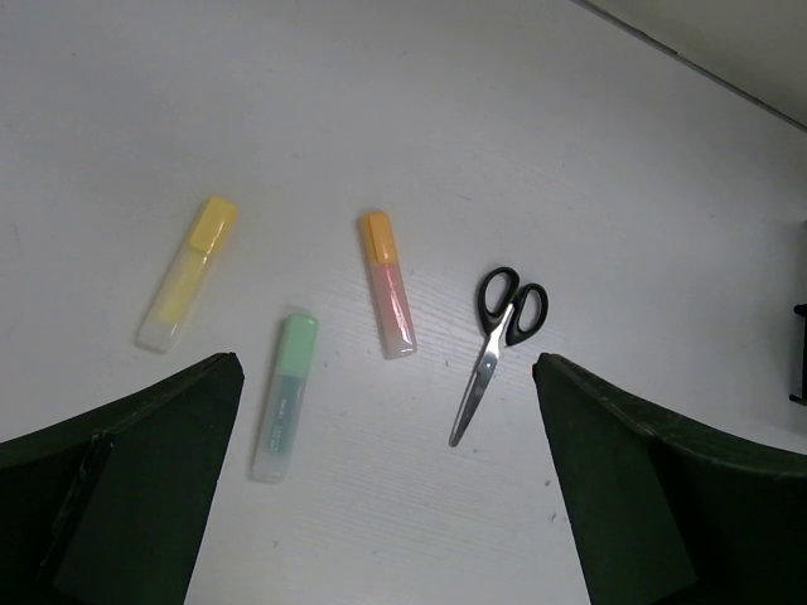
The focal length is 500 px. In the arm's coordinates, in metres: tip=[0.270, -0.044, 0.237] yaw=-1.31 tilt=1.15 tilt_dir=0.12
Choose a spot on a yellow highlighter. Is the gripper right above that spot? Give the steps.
Yellow highlighter: at (208, 233)
Spot straight below the gripper: (306, 404)
Error right in the picture ~ -0.076 m
Error up in the picture ~ 0.119 m
Picture right, in the arm's axes = (cos(yaw), sin(yaw)) = (cos(-1.31), sin(-1.31)) = (0.258, -0.966)
Picture up, in the arm's axes = (-sin(yaw), cos(yaw)) = (0.966, 0.258)
Move = error right * picture right + error up * picture up = -0.076 * (0.258, -0.966) + 0.119 * (0.966, 0.258) = (0.095, 0.104) m
Target = tip + move = (0.270, -0.044) + (0.095, 0.104) = (0.365, 0.060) m
Length of the move = sqrt(0.095**2 + 0.104**2) = 0.141 m
Lined up (within 0.02 m)? 0.141 >= 0.02, so no
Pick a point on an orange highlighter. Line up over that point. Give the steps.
Orange highlighter: at (396, 327)
Spot straight below the gripper: (306, 404)
Error right in the picture ~ 0.066 m
Error up in the picture ~ 0.060 m
Picture right, in the arm's axes = (cos(yaw), sin(yaw)) = (cos(-1.31), sin(-1.31)) = (0.258, -0.966)
Picture up, in the arm's axes = (-sin(yaw), cos(yaw)) = (0.966, 0.258)
Move = error right * picture right + error up * picture up = 0.066 * (0.258, -0.966) + 0.060 * (0.966, 0.258) = (0.075, -0.048) m
Target = tip + move = (0.270, -0.044) + (0.075, -0.048) = (0.345, -0.092) m
Length of the move = sqrt(0.075**2 + (-0.048)**2) = 0.089 m
Lined up already (within 0.02 m)? 0.089 >= 0.02, so no
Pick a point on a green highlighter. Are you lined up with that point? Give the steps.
Green highlighter: at (275, 440)
Spot straight below the gripper: (306, 404)
Error right in the picture ~ -0.021 m
Error up in the picture ~ -0.025 m
Picture right, in the arm's axes = (cos(yaw), sin(yaw)) = (cos(-1.31), sin(-1.31)) = (0.258, -0.966)
Picture up, in the arm's axes = (-sin(yaw), cos(yaw)) = (0.966, 0.258)
Move = error right * picture right + error up * picture up = -0.021 * (0.258, -0.966) + (-0.025) * (0.966, 0.258) = (-0.030, 0.014) m
Target = tip + move = (0.270, -0.044) + (-0.030, 0.014) = (0.240, -0.030) m
Length of the move = sqrt((-0.030)**2 + 0.014**2) = 0.033 m
Lined up (within 0.02 m)? 0.033 >= 0.02, so no
